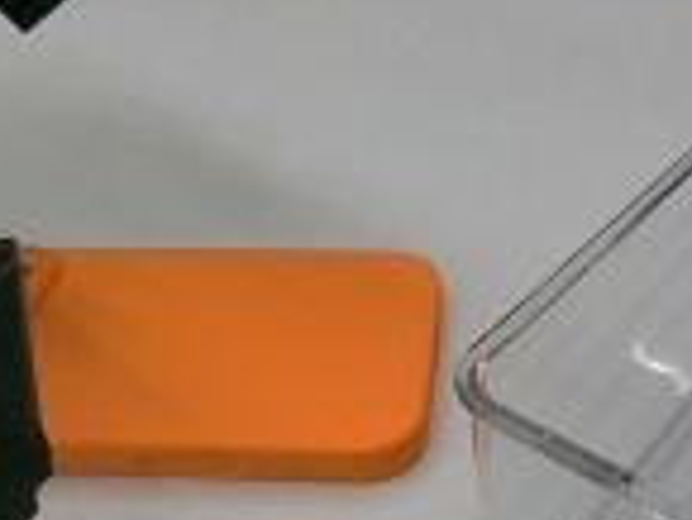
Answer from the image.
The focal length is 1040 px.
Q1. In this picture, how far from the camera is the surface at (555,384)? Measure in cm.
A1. ~18.3 cm

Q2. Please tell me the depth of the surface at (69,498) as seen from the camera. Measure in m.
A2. ~0.246 m

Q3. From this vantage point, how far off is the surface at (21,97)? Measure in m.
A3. ~0.413 m

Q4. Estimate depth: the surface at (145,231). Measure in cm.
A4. ~33.0 cm

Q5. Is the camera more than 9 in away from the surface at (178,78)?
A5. yes

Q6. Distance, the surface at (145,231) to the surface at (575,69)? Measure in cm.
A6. ~17.3 cm

